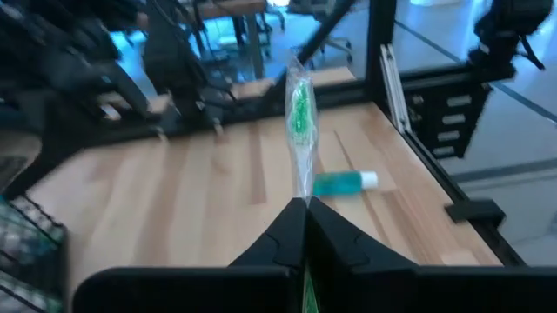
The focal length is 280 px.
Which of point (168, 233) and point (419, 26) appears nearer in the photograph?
point (168, 233)

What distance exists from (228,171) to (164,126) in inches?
7.28

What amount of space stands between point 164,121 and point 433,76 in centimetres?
54.0

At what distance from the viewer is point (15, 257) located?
316mm

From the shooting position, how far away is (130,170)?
18.86 inches

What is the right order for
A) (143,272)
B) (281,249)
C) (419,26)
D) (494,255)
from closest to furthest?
(143,272), (281,249), (494,255), (419,26)

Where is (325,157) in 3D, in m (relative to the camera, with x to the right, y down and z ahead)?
(0.071, -0.002, 0.443)

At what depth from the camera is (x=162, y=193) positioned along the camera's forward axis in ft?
1.39

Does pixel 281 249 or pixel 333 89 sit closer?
pixel 281 249

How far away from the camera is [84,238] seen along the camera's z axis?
37.5 centimetres

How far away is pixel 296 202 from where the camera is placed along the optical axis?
10.0cm

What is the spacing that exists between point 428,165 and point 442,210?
8.2 cm

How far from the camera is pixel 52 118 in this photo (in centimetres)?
21.3

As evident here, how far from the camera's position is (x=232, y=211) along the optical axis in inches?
15.00

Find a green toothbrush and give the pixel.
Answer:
[299,113]

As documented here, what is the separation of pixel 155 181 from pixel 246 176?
0.15 m

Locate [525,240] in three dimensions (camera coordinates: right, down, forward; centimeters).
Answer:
(98.0, 32.5, 111.5)

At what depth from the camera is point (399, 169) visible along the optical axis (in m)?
0.40
